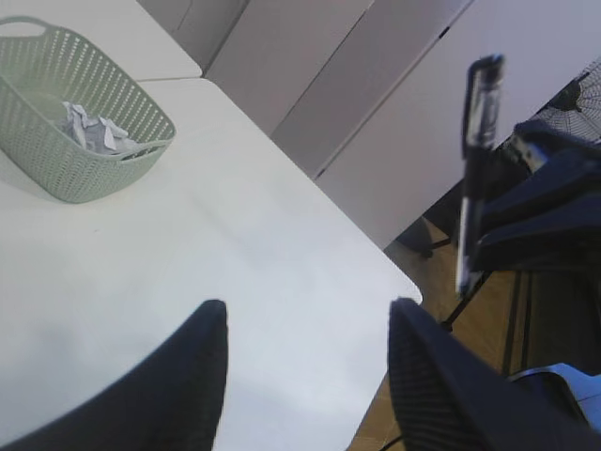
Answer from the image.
Find the real distance, not the image one, between pixel (439,265) and pixel (426,226).
(A) 18.1cm
(B) 37.2cm
(C) 25.9cm
Answer: C
Ranking pixel (173,413) and pixel (38,309) by distance from the camera, which comes out farther?
(A) pixel (38,309)
(B) pixel (173,413)
Answer: A
What's the spatial distance between pixel (268,104) and pixel (193,145)?
(A) 233.0cm
(B) 138.6cm
Answer: B
Is pixel (193,145) nearer the camera than pixel (439,265), or is it the reverse?
(A) pixel (193,145)
(B) pixel (439,265)
Answer: A
